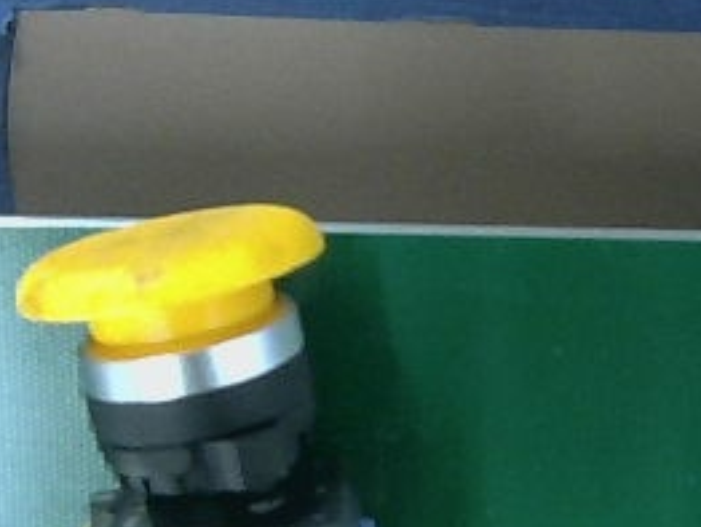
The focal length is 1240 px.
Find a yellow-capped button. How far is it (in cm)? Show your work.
Pixel: (177, 282)
Endpoints: (21, 314), (318, 255)
Span in pixels = √((318 − 21)² + (314 − 255)²) = 303 px
Actual span ≈ 4.0 cm
Depth = focal length × actual span / span in pixels = 1240 × 4.0 / 303 = 16.4 cm
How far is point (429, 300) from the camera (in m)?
0.184
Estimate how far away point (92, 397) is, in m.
0.160
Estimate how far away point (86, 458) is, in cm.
18.7
